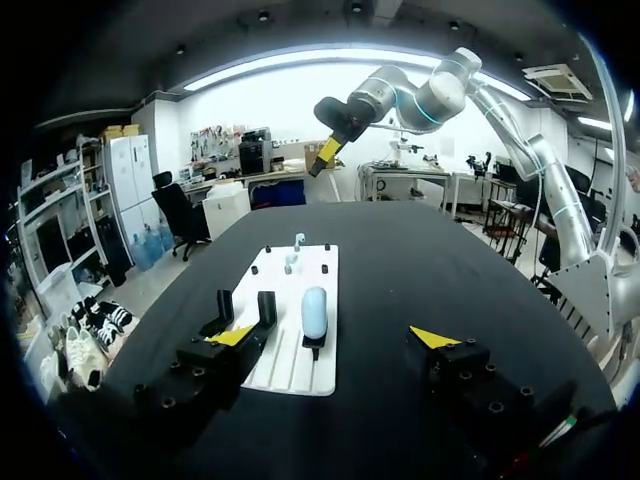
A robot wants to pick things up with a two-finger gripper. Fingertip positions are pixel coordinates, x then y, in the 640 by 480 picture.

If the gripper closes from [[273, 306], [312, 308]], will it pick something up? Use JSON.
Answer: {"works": false, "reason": "finger_hits_object"}

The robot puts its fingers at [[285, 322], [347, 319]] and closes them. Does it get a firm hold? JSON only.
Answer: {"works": true}

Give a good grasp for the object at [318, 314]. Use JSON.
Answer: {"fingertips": [[293, 324], [338, 325]]}

